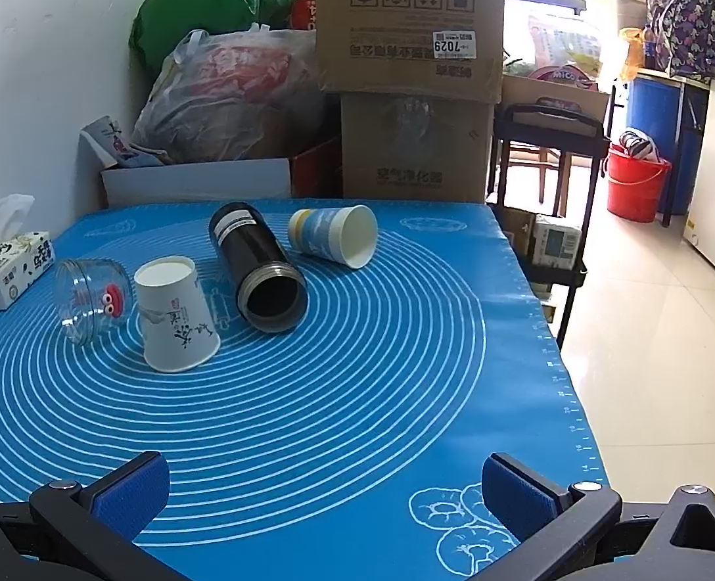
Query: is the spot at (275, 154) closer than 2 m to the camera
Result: Yes
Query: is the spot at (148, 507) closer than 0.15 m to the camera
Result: Yes
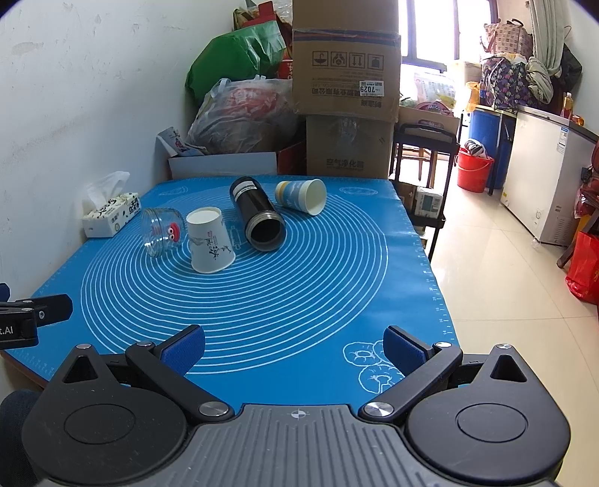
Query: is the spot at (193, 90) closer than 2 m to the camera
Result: Yes
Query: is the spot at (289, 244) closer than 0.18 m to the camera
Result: No
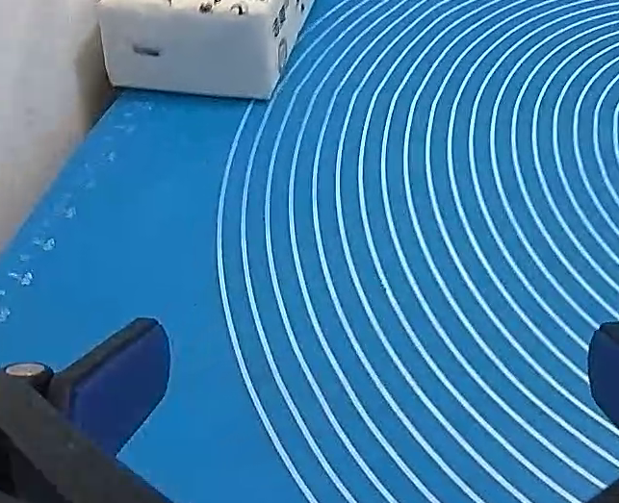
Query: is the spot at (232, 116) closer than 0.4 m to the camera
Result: Yes
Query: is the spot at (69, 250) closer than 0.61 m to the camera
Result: Yes
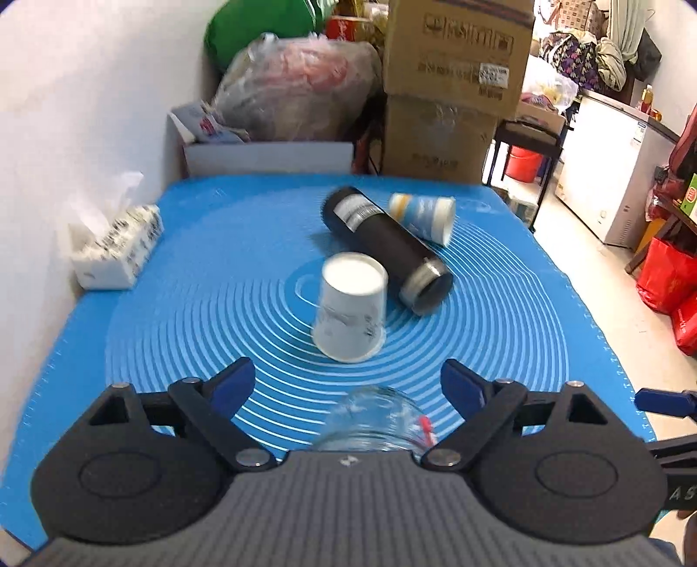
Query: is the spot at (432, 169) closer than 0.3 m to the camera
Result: No
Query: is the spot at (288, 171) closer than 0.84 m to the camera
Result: Yes
